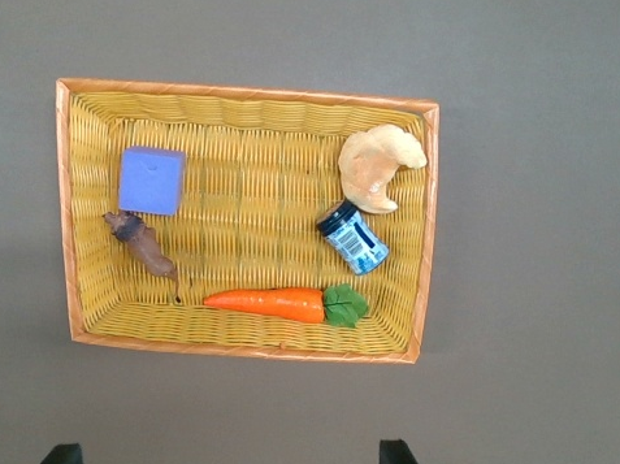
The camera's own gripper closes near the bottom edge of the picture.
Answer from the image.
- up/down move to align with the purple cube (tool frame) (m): up by 0.115
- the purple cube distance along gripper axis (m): 0.376
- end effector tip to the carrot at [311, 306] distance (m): 0.422
